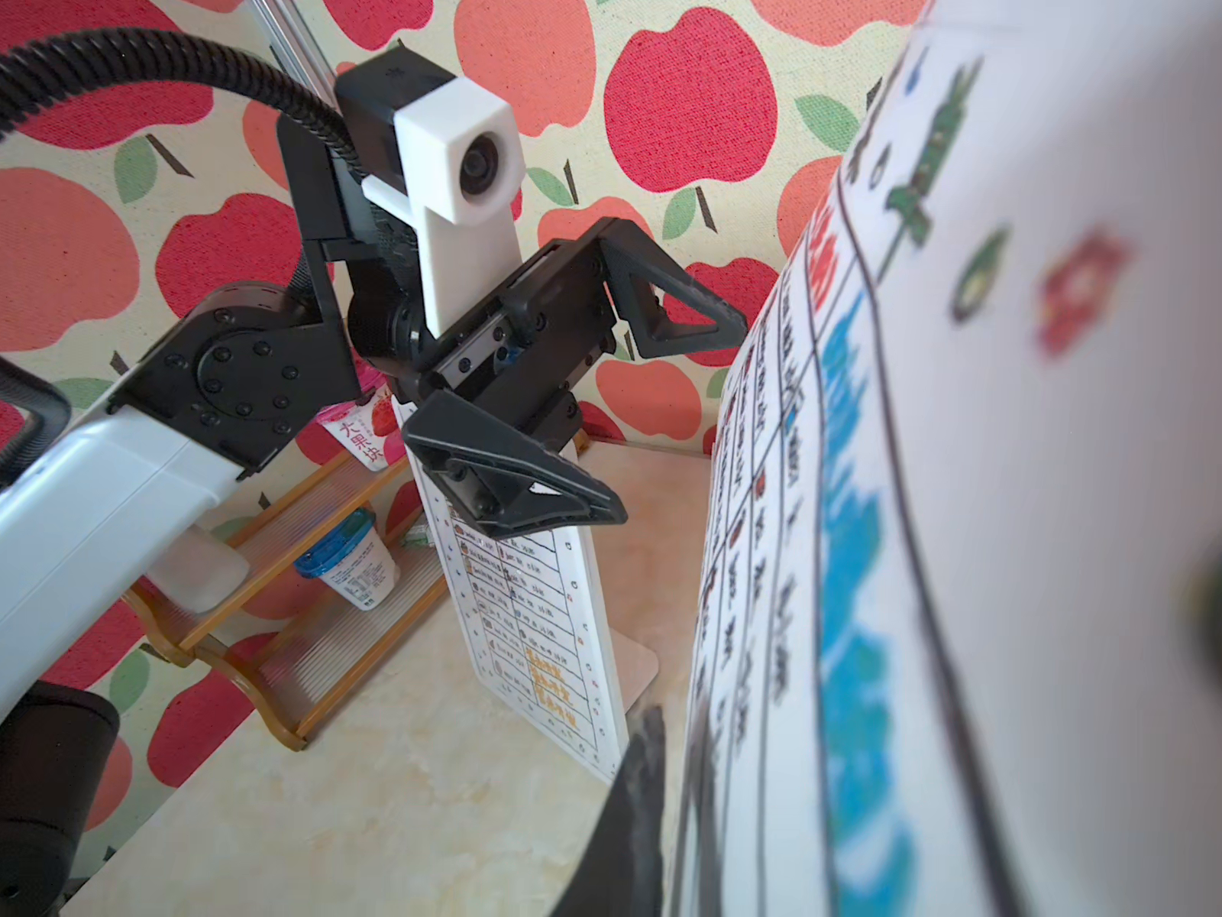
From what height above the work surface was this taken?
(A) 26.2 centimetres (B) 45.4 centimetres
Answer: (B)
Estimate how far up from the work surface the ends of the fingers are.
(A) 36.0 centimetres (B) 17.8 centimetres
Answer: (A)
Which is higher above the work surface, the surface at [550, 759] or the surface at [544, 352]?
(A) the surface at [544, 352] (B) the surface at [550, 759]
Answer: (A)
